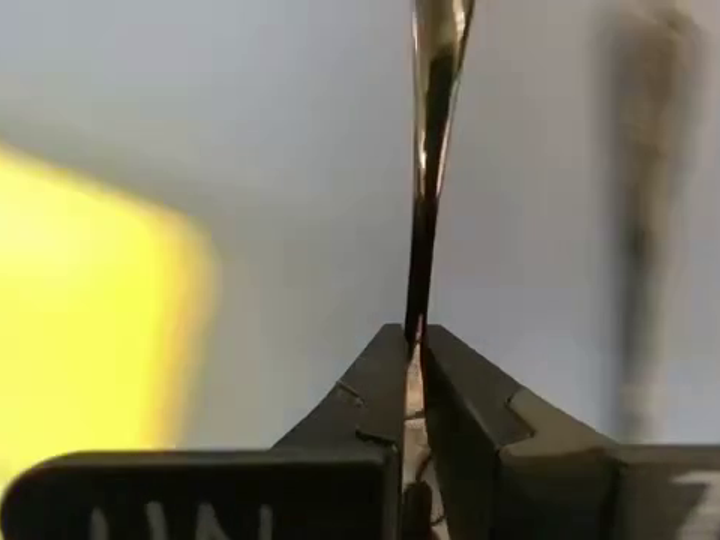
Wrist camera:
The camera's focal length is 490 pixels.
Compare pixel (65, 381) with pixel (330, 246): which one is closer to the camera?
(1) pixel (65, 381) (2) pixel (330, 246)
2
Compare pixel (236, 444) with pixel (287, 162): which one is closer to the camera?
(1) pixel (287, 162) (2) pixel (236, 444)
1
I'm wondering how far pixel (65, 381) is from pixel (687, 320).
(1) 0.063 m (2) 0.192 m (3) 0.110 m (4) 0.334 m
2
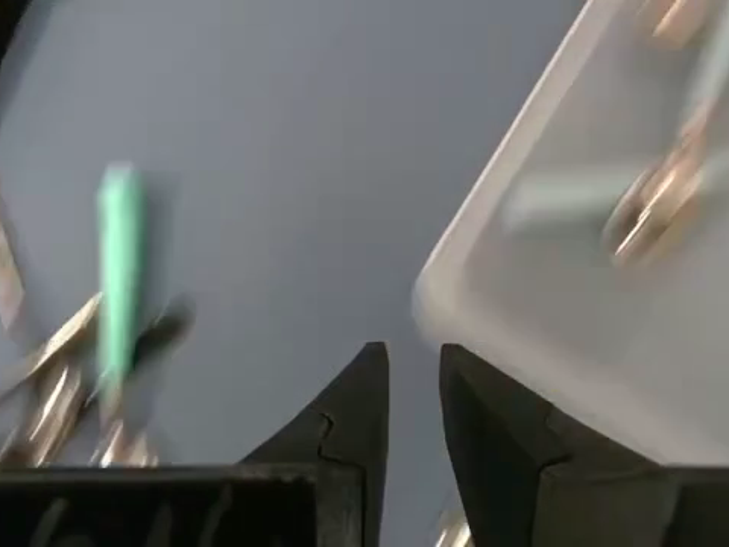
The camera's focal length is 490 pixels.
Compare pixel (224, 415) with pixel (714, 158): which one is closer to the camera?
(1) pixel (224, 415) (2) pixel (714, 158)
2
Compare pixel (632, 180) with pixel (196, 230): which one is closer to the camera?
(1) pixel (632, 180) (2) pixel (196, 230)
1
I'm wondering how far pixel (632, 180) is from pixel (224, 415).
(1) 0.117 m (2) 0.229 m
2
